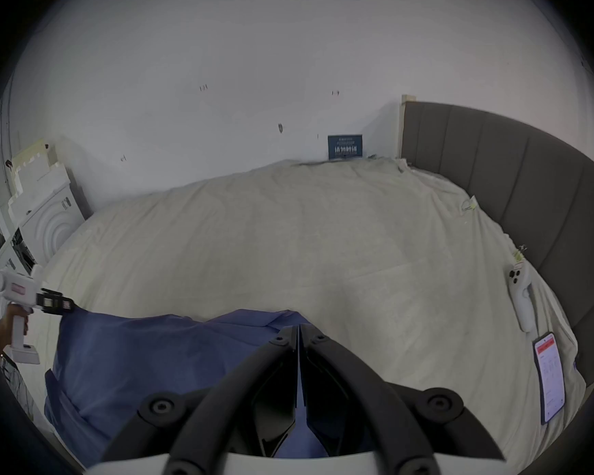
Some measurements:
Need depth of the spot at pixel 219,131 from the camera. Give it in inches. approx. 31.8 in
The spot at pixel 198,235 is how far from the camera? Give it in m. approx. 0.448 m
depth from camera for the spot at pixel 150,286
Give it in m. approx. 0.323 m
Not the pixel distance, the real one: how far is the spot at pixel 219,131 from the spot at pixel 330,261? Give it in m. approx. 0.855 m
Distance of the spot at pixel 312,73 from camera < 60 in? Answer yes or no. yes
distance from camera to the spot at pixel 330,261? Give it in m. approx. 0.332 m
